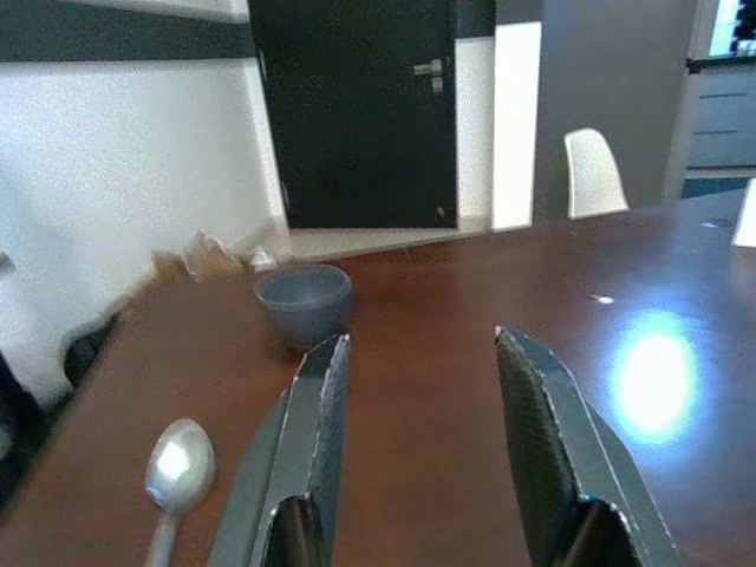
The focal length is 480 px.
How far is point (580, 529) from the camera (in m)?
0.068
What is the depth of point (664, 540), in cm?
6.2
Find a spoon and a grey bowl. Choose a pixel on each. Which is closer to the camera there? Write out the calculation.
Spoon: pixel (182, 460), depth: about 32.1 cm
Grey bowl: pixel (300, 315), depth: about 42.3 cm
Depths: 32.1 < 42.3
Closer: spoon
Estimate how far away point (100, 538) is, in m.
0.291
